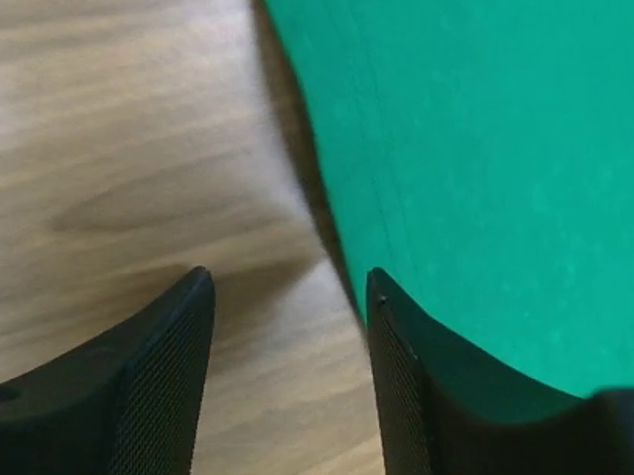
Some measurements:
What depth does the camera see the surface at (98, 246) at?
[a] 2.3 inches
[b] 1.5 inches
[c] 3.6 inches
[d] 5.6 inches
d
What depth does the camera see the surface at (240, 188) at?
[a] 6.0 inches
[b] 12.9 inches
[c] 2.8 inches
a
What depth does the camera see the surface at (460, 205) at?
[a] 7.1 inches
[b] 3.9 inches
a
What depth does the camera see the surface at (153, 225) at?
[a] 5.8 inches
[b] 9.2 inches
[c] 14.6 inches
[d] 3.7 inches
a
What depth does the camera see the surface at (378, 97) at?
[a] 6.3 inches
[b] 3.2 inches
a
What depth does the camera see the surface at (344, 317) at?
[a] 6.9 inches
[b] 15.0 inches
a
